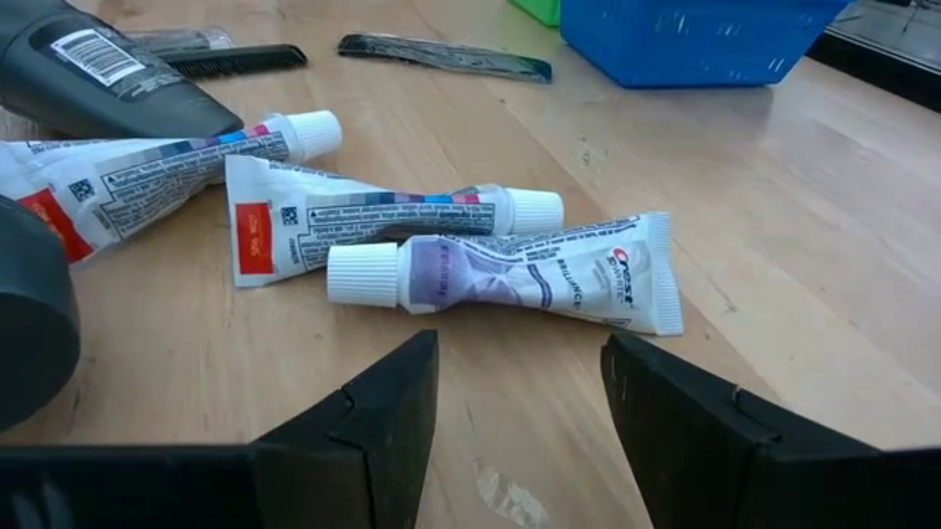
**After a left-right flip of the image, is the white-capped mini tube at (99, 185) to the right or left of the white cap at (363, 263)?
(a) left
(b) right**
(b)

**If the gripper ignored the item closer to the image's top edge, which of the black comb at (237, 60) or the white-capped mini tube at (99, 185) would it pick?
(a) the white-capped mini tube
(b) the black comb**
(a)

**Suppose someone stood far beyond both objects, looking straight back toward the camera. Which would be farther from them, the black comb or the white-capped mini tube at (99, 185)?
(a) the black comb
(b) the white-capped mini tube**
(b)

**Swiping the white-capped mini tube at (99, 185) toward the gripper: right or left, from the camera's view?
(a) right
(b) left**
(a)

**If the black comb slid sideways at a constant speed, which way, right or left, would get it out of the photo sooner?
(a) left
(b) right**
(a)

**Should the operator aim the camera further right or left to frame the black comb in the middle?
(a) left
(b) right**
(a)

